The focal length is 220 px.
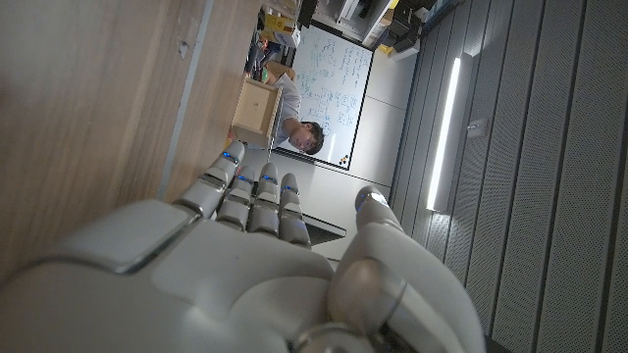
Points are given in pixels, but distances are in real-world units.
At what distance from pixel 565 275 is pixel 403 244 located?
155.2 centimetres

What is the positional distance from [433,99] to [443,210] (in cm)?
104.9

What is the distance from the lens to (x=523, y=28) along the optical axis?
1441mm

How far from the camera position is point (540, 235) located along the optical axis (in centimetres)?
113.5

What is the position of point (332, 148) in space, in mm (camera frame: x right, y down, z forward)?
(217, -298, 2102)

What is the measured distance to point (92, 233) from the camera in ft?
0.17

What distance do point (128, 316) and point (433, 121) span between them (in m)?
2.42

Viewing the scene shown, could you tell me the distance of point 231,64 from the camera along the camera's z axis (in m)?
0.40

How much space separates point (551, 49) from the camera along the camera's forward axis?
4.121 feet

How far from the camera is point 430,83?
221.7cm

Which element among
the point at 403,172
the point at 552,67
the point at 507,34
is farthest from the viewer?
the point at 403,172

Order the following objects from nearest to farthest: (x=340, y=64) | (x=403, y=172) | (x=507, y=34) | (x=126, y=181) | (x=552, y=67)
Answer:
(x=126, y=181) → (x=552, y=67) → (x=507, y=34) → (x=340, y=64) → (x=403, y=172)

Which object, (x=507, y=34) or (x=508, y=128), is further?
(x=507, y=34)

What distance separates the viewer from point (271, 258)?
0.07 meters

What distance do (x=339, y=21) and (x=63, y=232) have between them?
8.253ft

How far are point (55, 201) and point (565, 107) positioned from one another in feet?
6.04

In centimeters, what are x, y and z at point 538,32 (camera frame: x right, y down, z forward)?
(141.4, -85.3, 134.7)

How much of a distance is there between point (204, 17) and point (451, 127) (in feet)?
6.42

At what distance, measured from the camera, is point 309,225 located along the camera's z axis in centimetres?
73.3

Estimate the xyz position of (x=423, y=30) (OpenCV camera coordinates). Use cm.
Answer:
(127.1, -156.2, 243.3)

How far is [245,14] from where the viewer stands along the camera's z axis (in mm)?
420

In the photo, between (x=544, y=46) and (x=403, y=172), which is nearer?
(x=544, y=46)

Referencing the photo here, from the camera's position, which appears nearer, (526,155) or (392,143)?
(526,155)
